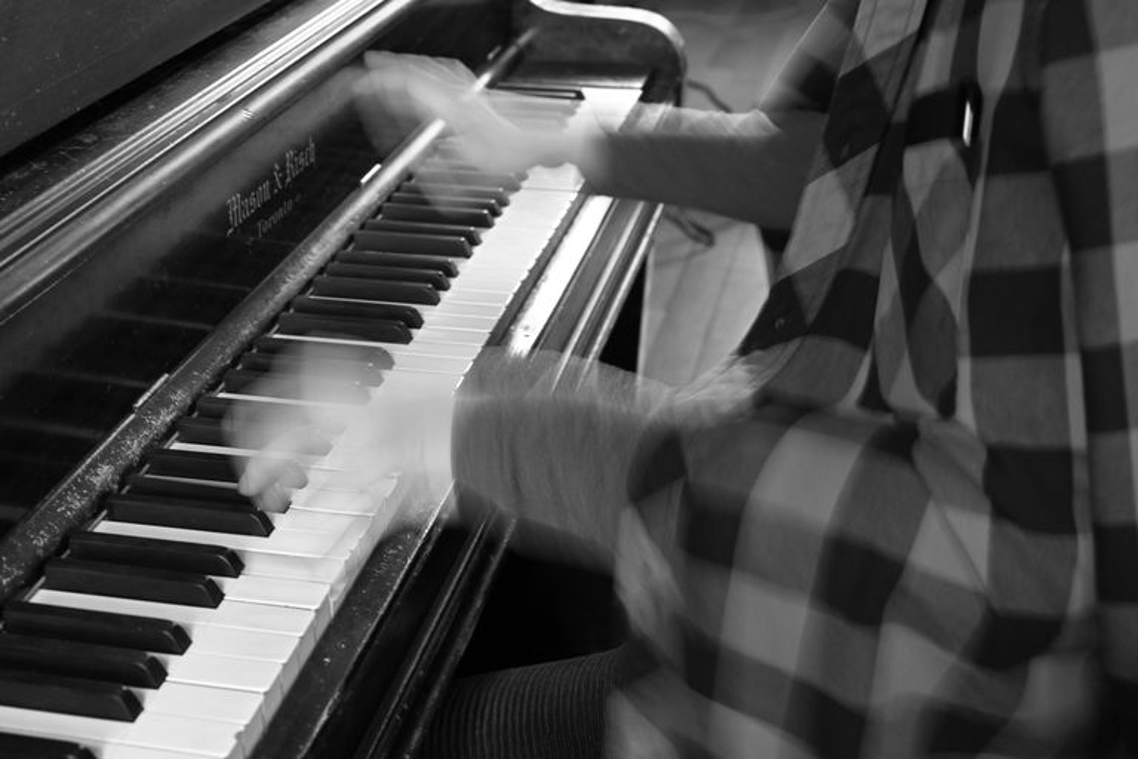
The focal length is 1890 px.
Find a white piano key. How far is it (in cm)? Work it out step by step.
Pixel: (194, 612)
Endpoints: (31, 595), (310, 624)
Apparent size = √((310 - 31)² + (624 - 595)²) = 281 px
Real size ≈ 13.7 cm
Depth = focal length × real size / apparent size = 1890 × 13.7 / 281 = 92.1 cm
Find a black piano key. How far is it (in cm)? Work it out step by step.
Pixel: (131, 583)
Endpoints: (43, 571), (224, 596)
Apparent size = √((224 - 43)² + (596 - 571)²) = 183 px
Real size ≈ 9.0 cm
Depth = focal length × real size / apparent size = 1890 × 9.0 / 183 = 93.0 cm
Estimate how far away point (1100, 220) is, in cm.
75.2
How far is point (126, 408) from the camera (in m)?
1.045
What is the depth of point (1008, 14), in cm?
79.9
